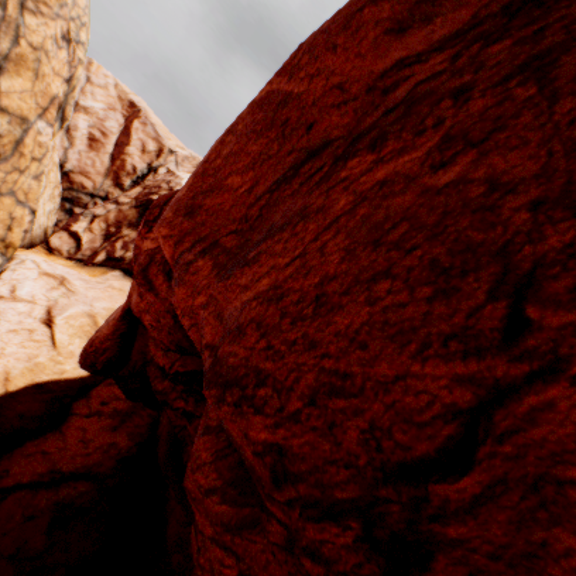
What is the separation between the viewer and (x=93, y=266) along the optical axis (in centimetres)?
2657

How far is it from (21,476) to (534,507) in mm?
20850

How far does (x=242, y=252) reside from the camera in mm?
5412

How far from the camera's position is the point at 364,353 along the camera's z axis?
3.48 m

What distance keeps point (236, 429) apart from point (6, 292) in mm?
21726

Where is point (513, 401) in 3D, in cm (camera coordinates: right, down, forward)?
(149, 75, 286)

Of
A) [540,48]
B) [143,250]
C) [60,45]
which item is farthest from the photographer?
[60,45]

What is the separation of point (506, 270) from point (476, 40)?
2671 millimetres

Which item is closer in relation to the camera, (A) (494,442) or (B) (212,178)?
(A) (494,442)

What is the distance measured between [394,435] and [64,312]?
74.5ft

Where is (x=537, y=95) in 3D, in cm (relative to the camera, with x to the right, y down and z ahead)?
(205, -158, 360)

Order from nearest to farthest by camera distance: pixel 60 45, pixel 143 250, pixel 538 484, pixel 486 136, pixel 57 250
pixel 538 484, pixel 486 136, pixel 143 250, pixel 60 45, pixel 57 250

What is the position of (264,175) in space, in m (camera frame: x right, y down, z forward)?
(-0.26, -1.32, 5.38)

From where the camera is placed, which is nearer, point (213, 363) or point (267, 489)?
point (267, 489)

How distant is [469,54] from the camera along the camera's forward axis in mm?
4265

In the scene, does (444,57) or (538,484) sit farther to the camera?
(444,57)

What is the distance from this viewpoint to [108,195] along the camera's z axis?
36809 millimetres

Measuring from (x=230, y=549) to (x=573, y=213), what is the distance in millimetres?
4705

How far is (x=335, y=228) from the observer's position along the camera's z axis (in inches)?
163

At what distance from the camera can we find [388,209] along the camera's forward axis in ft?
12.8

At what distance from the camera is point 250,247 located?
5.19m

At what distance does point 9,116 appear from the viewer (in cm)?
2032

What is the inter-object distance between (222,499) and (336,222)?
3.24m
